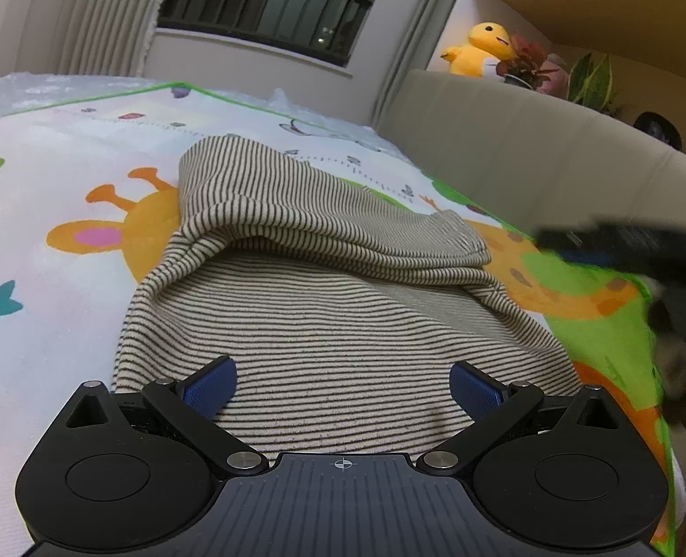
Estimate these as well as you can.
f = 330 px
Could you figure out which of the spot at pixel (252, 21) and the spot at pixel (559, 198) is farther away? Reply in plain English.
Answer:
Of the spot at pixel (252, 21) and the spot at pixel (559, 198), the camera is farther from the spot at pixel (252, 21).
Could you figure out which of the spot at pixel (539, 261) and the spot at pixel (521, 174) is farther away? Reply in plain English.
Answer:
Of the spot at pixel (539, 261) and the spot at pixel (521, 174), the camera is farther from the spot at pixel (521, 174).
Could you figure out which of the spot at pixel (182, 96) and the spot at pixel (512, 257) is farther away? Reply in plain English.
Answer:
Of the spot at pixel (182, 96) and the spot at pixel (512, 257), the camera is farther from the spot at pixel (182, 96).
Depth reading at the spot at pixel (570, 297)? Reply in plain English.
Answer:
From the lens, the spot at pixel (570, 297) is about 396 mm away.
